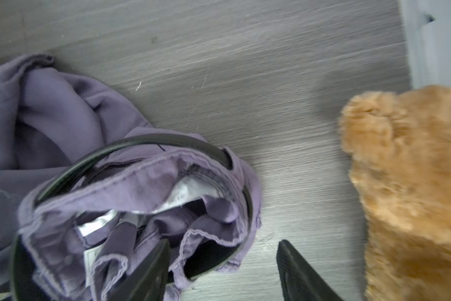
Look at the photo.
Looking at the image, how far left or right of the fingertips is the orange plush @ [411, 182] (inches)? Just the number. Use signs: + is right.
+5.4

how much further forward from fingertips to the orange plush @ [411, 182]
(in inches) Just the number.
1.7

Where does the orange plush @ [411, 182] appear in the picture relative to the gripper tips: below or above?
above

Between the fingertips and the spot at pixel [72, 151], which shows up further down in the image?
the fingertips

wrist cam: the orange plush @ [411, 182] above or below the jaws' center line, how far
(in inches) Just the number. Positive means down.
-0.5

